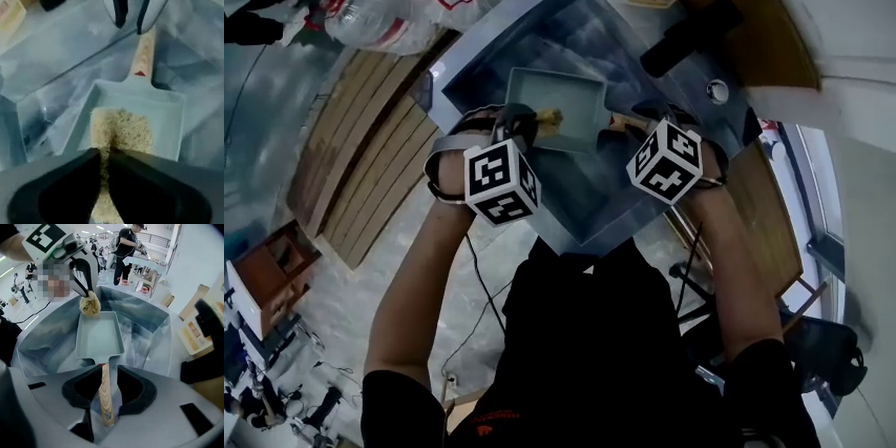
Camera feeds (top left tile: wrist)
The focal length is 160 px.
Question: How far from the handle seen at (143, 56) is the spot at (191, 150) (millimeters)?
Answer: 173 mm.

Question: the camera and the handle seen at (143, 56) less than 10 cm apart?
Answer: No.

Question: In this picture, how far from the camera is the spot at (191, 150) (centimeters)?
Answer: 24.4 cm.

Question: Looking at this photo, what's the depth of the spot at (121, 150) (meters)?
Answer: 0.115 m.

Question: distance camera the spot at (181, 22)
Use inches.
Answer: 11.1 in.

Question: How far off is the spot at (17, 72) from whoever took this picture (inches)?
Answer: 11.2 in.

